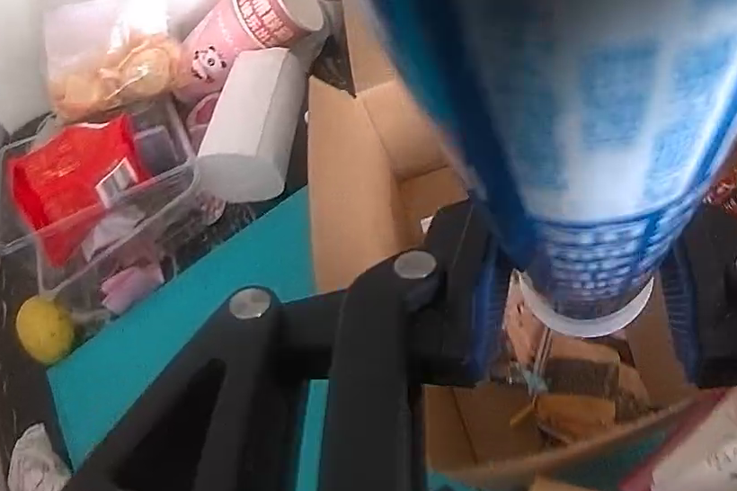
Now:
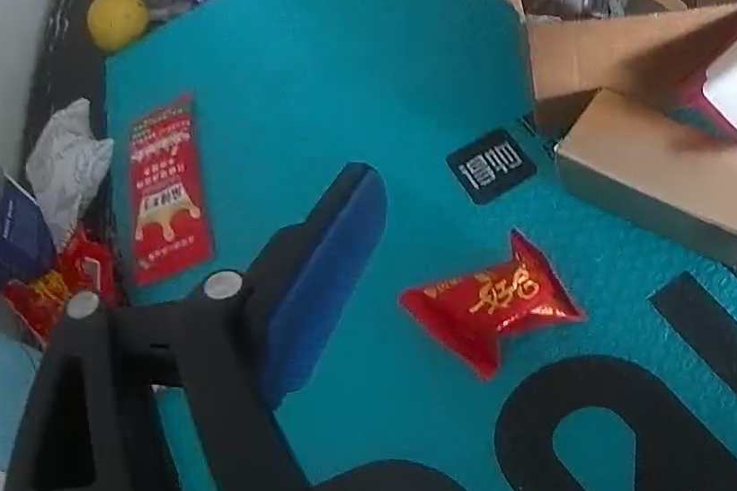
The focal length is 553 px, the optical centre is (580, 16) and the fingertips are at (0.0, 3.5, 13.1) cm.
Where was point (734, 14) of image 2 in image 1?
[673, 414]
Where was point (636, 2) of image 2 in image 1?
[557, 367]
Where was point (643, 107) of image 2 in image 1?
out of view
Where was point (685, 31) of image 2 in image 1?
[613, 439]
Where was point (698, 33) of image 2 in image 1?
[632, 437]
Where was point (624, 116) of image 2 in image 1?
out of view
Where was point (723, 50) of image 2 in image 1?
[664, 455]
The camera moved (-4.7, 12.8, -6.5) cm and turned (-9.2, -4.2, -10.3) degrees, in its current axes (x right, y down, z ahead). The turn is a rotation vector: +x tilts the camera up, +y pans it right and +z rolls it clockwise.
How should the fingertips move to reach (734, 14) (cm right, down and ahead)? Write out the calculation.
Match in image 1: (673, 414)
Lens distortion: too large to triangulate
Depth ≈ 25.4 cm
Right of the camera ≈ 7.3 cm
Down from the camera ≈ -0.1 cm
Offset = (right, down, depth) − fingertips = (7.3, -0.1, 25.4) − (0.0, 3.5, 13.1) = (7.3, -3.6, 12.3) cm
If I closed now, would that point be between the fingertips? no
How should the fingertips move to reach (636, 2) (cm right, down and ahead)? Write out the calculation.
Match in image 1: (557, 367)
Lens distortion: too large to triangulate
Depth ≈ 31.2 cm
Right of the camera = (x − centre x) × depth ÷ focal length = (636 − 580) × 31.2 ÷ 553 = 3.2 cm
Down from the camera = (y − centre y) × depth ÷ focal length = (2 − 16) × 31.2 ÷ 553 = -0.8 cm
Offset = (right, down, depth) − fingertips = (3.2, -0.8, 31.2) − (0.0, 3.5, 13.1) = (3.2, -4.3, 18.1) cm
If I closed now, would that point be between the fingertips? no
